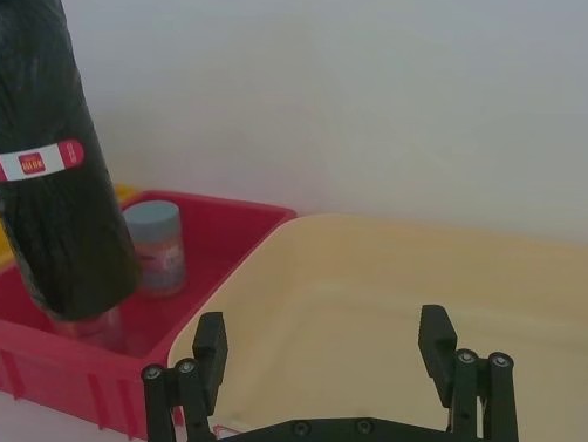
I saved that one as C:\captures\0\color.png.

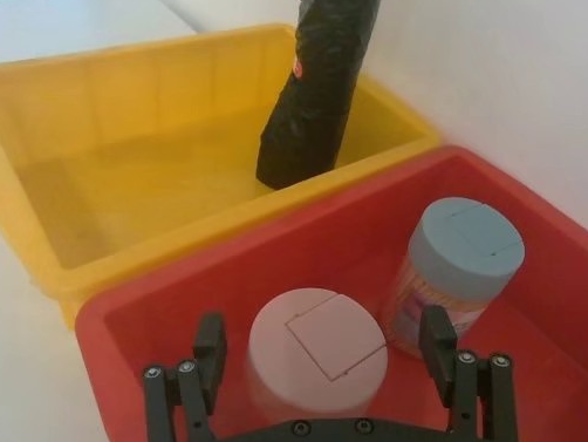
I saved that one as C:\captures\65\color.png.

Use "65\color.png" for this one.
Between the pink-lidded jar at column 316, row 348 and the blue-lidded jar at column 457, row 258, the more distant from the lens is the blue-lidded jar.
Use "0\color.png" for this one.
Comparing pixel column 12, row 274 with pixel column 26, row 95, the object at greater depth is pixel column 12, row 274.
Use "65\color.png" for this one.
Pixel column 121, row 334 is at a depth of 17.9 cm.
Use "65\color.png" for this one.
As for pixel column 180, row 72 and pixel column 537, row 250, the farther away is pixel column 180, row 72.
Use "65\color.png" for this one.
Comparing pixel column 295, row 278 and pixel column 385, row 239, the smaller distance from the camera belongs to pixel column 295, row 278.
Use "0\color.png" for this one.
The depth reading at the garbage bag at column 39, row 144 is 17.3 cm.
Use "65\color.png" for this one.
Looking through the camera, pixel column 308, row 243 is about 23.0 cm away.
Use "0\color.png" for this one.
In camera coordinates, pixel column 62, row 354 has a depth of 26.4 cm.
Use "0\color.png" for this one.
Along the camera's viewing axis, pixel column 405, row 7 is 35.5 cm out.
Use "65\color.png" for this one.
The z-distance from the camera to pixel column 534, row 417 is 22.7 cm.
